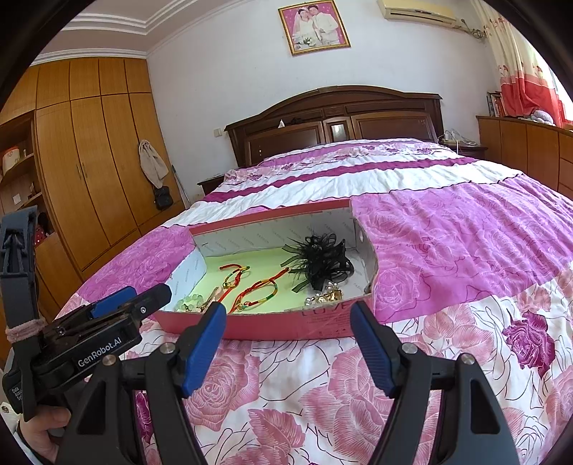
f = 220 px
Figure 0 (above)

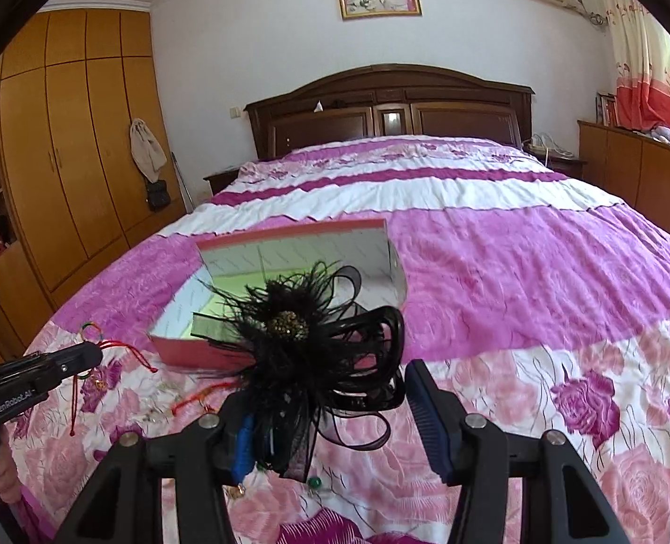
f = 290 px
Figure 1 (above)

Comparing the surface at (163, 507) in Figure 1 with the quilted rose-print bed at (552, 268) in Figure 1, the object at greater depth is the quilted rose-print bed at (552, 268) in Figure 1.
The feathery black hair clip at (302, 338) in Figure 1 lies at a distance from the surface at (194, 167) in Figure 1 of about 261.0 centimeters.
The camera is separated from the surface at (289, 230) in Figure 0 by 32.4 centimeters.
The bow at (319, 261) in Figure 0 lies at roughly 26.4 centimeters from the camera.
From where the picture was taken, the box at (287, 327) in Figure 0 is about 19.6 centimeters away.
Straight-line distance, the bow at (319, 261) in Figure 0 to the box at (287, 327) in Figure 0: 9.8 centimeters.
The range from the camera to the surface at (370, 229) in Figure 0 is 35.7 centimeters.
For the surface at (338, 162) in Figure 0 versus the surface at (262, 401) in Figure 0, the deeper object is the surface at (338, 162) in Figure 0.
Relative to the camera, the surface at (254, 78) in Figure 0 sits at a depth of 159.0 centimeters.
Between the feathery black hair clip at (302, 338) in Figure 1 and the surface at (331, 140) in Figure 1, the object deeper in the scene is the surface at (331, 140) in Figure 1.
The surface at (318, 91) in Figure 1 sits 172.6 centimeters from the camera.
